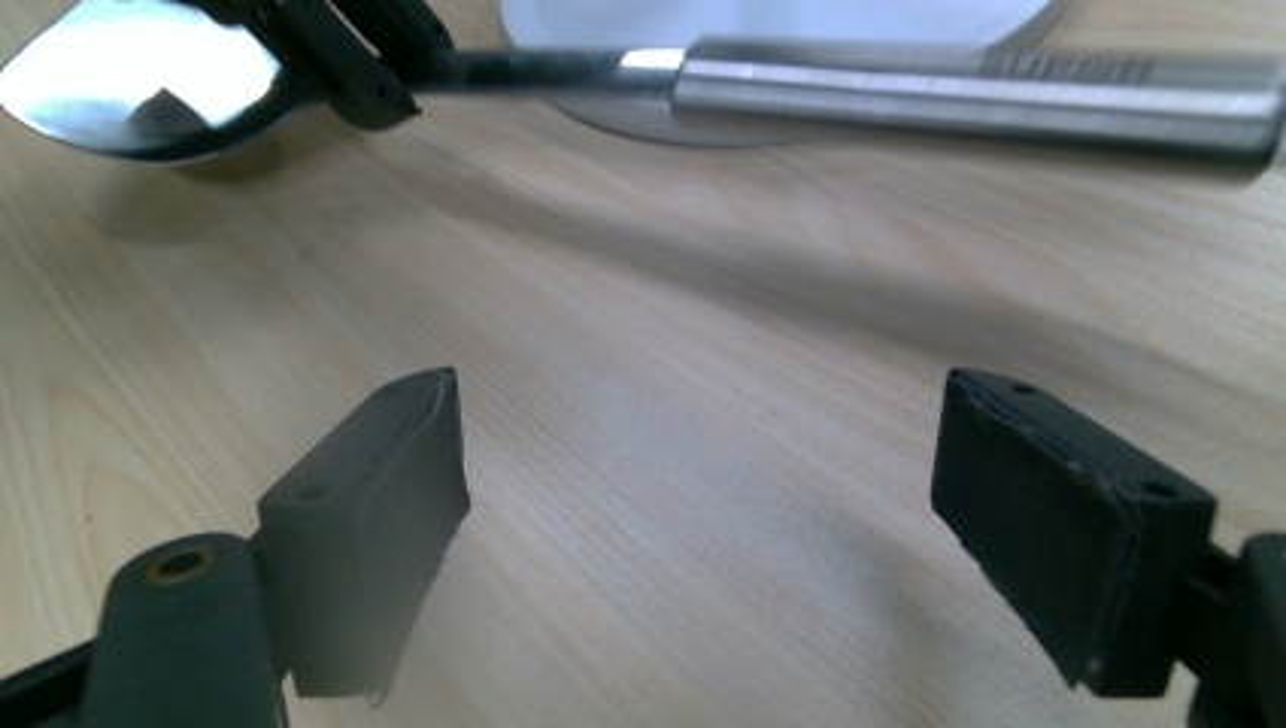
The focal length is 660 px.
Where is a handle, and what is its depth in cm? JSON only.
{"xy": [1175, 104], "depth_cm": 10.9}
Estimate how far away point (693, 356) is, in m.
0.159
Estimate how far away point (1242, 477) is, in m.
0.122
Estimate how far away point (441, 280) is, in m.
0.189
